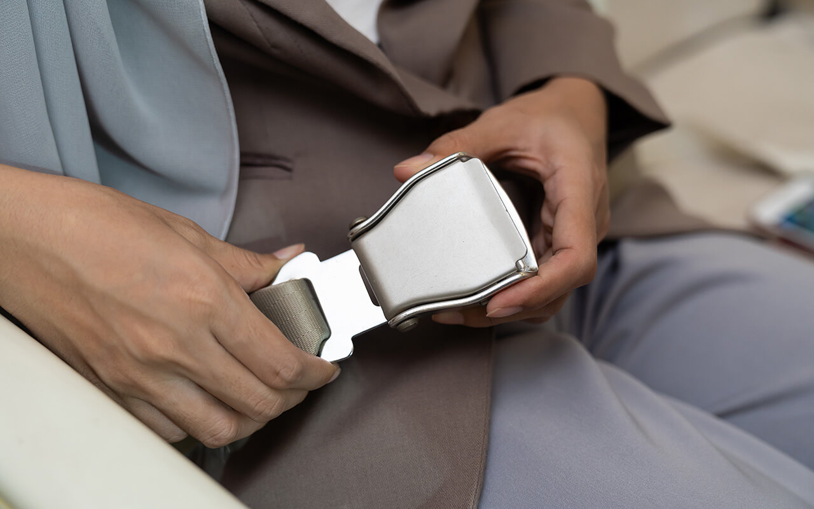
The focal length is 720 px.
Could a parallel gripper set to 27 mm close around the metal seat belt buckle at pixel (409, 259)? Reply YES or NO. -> NO.
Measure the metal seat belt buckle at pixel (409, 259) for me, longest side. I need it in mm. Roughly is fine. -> 105
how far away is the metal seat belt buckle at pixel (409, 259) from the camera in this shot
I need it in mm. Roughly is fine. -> 289
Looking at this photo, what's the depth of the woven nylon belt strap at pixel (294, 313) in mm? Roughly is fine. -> 296
